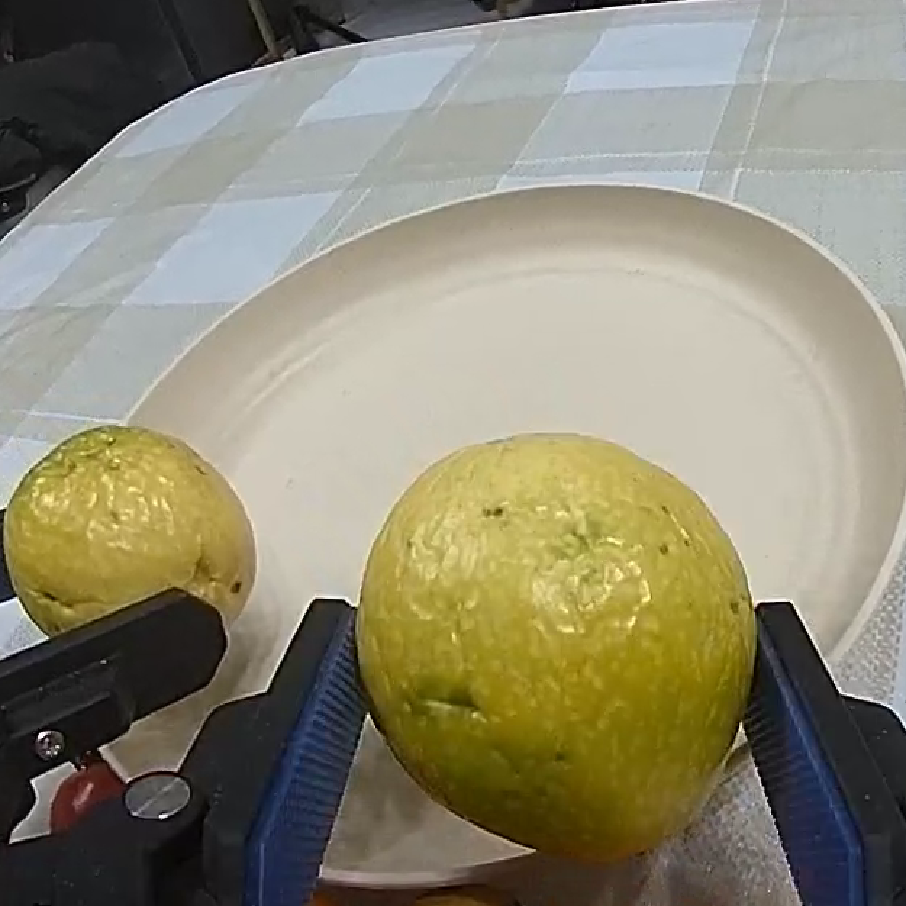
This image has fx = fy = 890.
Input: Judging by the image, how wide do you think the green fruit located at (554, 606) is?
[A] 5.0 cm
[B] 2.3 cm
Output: [A]
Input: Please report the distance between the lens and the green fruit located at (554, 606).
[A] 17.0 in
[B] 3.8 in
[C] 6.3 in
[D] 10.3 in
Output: [B]
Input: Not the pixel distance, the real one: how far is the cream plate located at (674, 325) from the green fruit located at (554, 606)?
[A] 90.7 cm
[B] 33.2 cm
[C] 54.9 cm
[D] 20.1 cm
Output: [D]
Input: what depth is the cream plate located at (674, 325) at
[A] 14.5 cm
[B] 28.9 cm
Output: [B]
